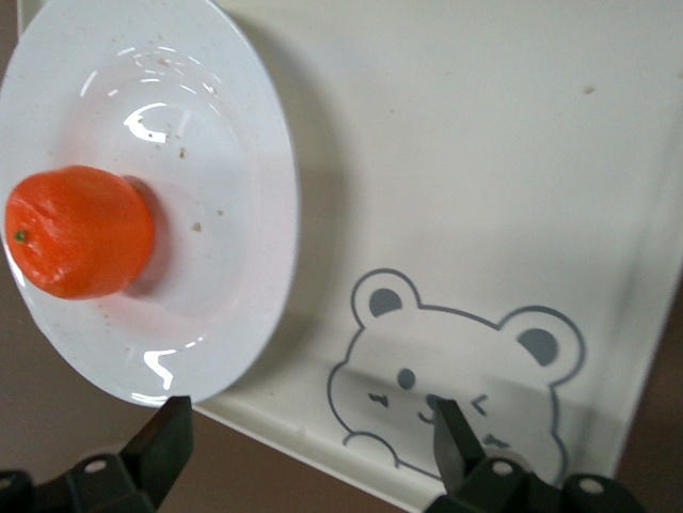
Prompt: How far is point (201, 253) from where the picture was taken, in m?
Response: The depth is 0.233 m.

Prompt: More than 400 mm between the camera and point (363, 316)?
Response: no

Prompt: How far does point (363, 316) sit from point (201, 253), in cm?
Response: The distance is about 9.9 cm.

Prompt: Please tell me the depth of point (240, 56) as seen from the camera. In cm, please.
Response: Roughly 18.7 cm from the viewpoint.

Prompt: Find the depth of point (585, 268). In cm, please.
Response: Maybe 16.3 cm.

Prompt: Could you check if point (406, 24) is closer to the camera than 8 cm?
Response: no

